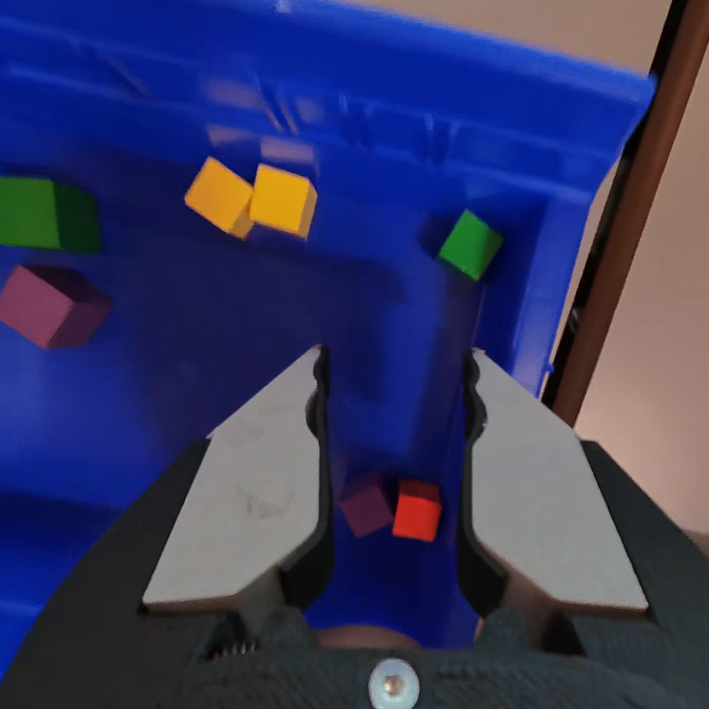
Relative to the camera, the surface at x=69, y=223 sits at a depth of 18.8 cm.
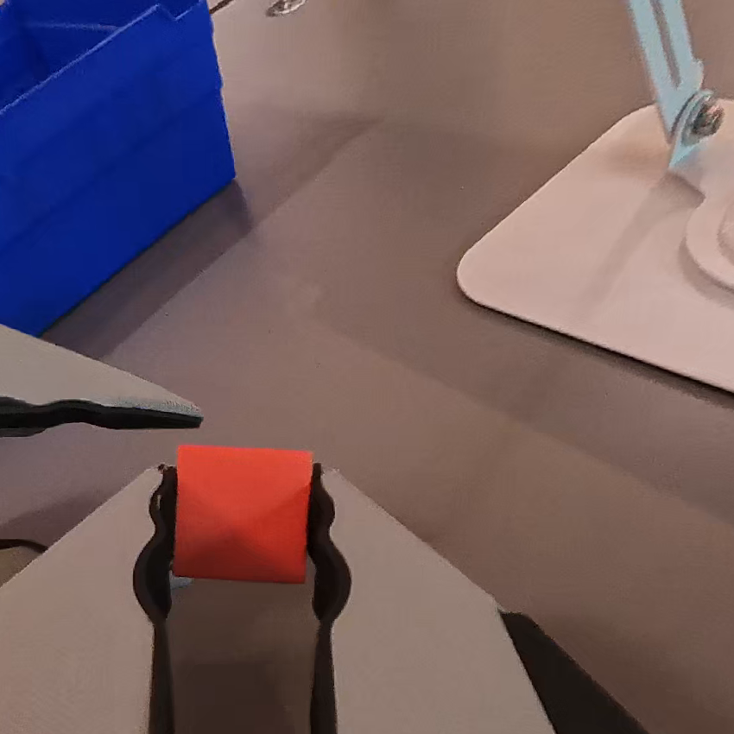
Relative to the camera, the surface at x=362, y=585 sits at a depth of 9.6 cm.
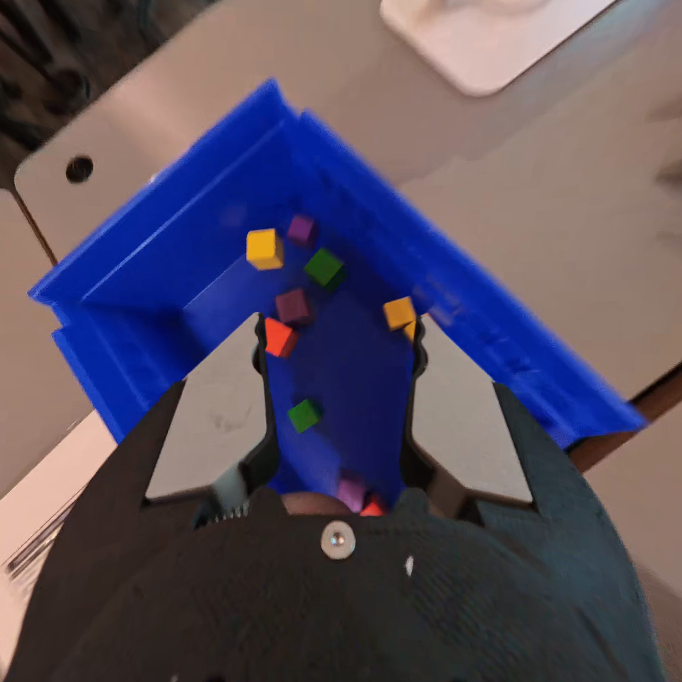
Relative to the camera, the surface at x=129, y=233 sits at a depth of 19.5 cm.
